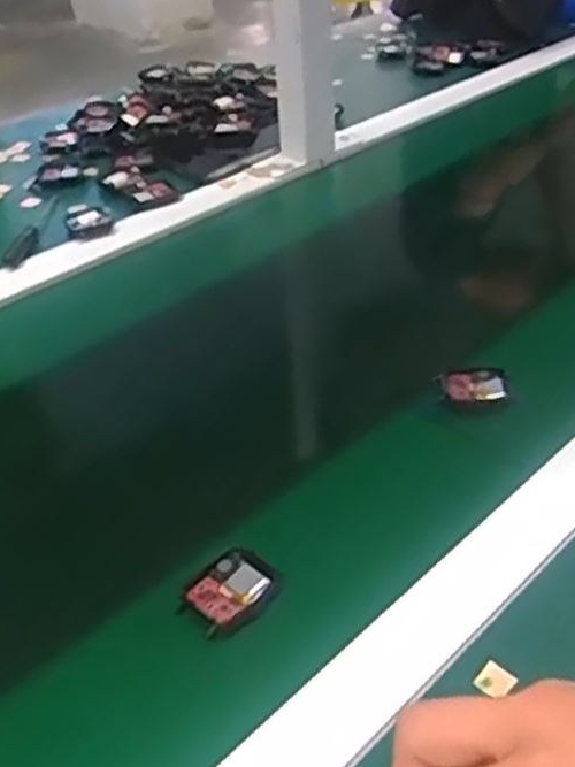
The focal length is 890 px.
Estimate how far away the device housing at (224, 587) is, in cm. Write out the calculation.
Endpoints: (209, 635), (278, 573)
Physical size: about 4.7 cm
Apparent size = sqrt((278 - 209)^2 + (635 - 573)^2) = 93 px
Distance = focal length * physical size / apparent size = 890 * 4.7 / 93 = 45.0 cm
